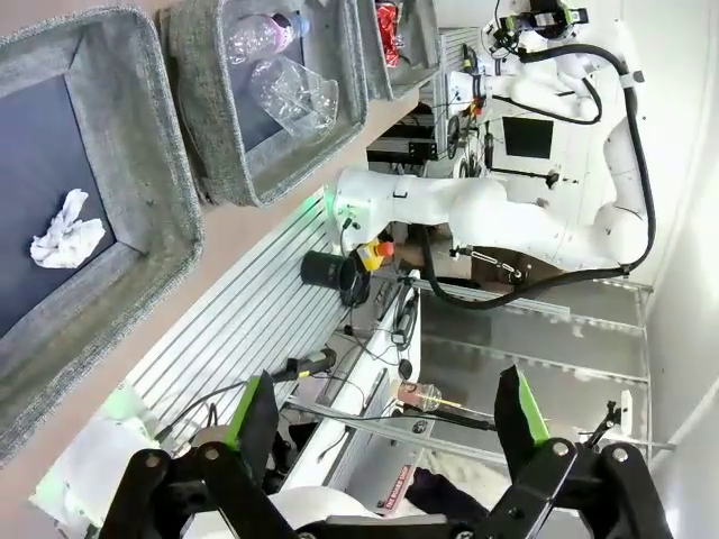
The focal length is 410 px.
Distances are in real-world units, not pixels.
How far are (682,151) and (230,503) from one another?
4096 millimetres

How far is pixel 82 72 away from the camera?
241 mm

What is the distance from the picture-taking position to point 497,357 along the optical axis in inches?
123.69

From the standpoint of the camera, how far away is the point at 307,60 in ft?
1.709

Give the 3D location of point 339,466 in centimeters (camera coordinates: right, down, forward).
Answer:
(-6.3, 51.1, 100.9)

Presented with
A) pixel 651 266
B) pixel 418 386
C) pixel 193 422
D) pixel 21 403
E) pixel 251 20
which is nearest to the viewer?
pixel 21 403

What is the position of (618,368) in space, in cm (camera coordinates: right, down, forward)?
(210.0, 77.0, 284.7)

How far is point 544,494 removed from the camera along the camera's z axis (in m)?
0.077

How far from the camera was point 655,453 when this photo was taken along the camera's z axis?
7.328ft

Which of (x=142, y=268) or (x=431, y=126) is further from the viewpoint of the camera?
(x=431, y=126)

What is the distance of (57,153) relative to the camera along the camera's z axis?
0.816ft

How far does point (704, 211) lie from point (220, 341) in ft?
11.823

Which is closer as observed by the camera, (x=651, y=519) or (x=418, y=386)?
(x=651, y=519)

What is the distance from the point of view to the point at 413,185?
3.007ft

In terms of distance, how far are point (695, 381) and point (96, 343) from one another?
318.5 cm

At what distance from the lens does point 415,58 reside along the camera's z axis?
81.2 cm

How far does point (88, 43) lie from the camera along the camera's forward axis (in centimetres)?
23.0

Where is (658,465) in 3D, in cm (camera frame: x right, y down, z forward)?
(211.5, 136.1, 213.7)

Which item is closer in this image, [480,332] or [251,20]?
[251,20]

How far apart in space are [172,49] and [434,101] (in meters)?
1.711

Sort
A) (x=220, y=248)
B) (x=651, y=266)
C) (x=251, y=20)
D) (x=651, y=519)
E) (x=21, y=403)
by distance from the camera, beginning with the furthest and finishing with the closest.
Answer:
1. (x=651, y=266)
2. (x=220, y=248)
3. (x=251, y=20)
4. (x=21, y=403)
5. (x=651, y=519)

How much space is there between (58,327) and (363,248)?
869mm

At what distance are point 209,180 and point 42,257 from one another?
19.3cm
